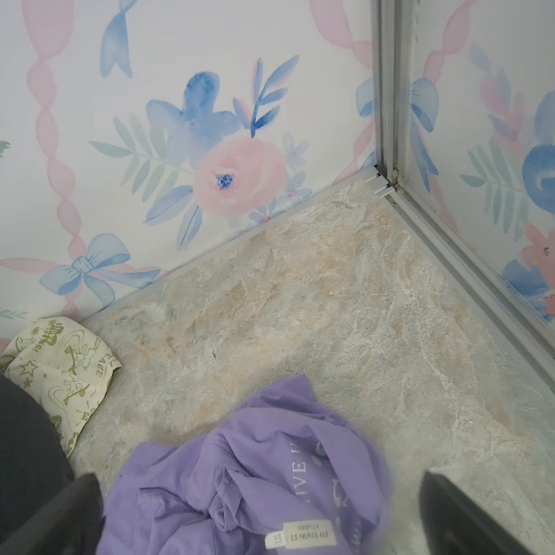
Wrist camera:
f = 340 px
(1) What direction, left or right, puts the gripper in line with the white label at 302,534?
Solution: Right.
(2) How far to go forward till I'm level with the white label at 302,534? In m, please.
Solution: 0.093 m.
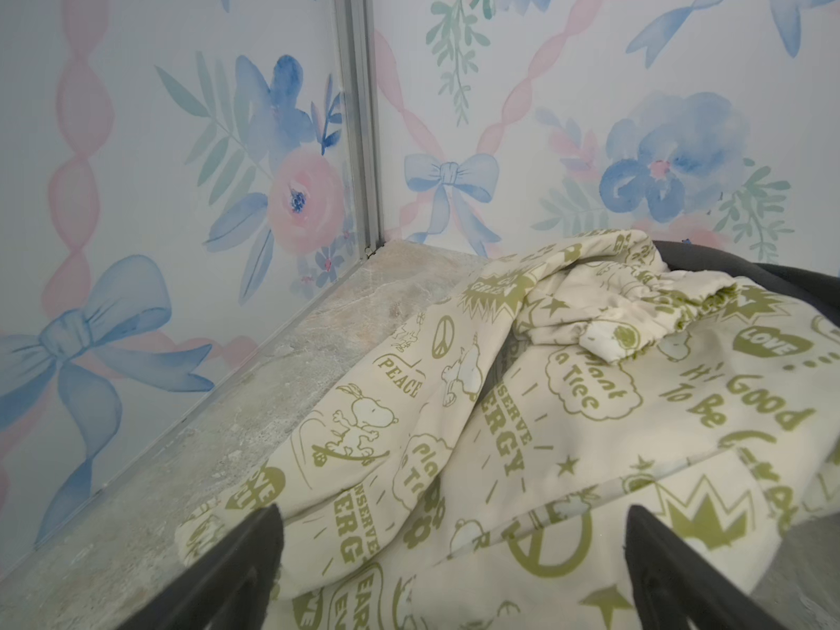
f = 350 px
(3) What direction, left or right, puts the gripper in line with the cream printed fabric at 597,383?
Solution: Right.
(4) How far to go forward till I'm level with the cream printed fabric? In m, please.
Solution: 0.063 m.
